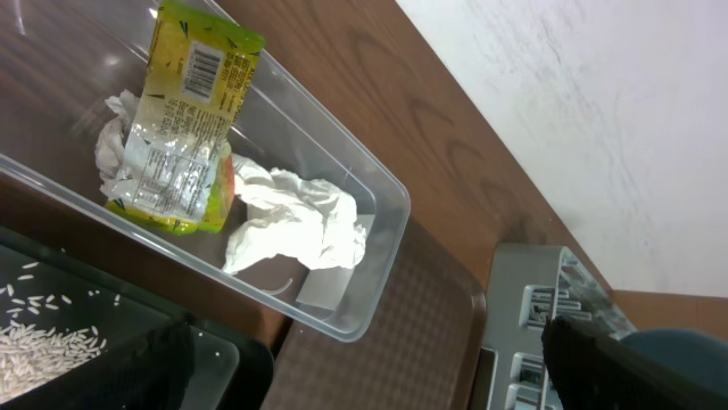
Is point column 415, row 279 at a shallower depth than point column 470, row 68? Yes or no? Yes.
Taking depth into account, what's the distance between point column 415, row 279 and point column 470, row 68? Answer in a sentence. The estimated distance from point column 470, row 68 to point column 415, row 279 is 31.0 cm.
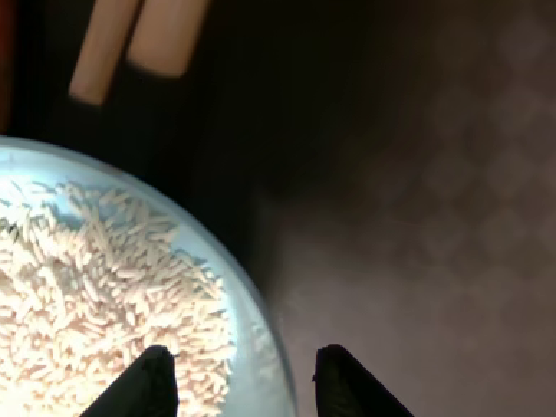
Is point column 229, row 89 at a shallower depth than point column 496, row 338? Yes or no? Yes.
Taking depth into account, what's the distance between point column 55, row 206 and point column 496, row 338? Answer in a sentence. The estimated distance from point column 496, row 338 to point column 55, row 206 is 13.6 cm.
